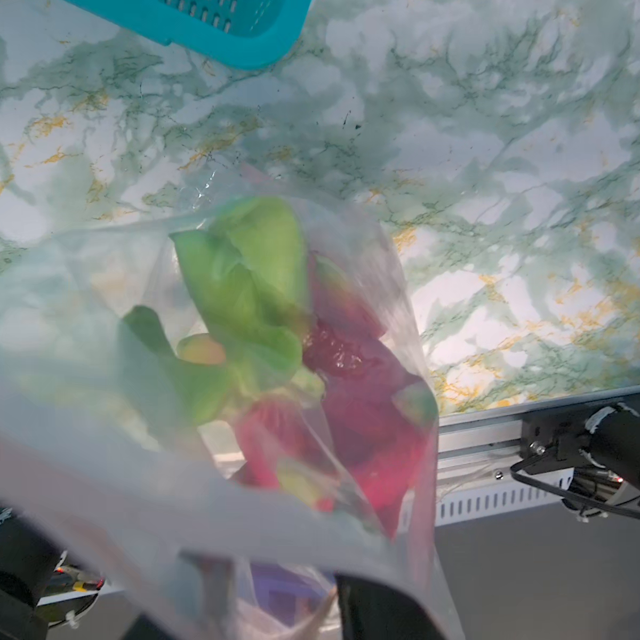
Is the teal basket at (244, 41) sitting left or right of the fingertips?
Left.
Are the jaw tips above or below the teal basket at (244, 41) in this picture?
Below.
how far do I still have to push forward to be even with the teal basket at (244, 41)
16.6 cm.
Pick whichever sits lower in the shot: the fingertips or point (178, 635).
Point (178, 635).
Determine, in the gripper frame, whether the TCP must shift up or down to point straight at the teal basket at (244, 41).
Up.
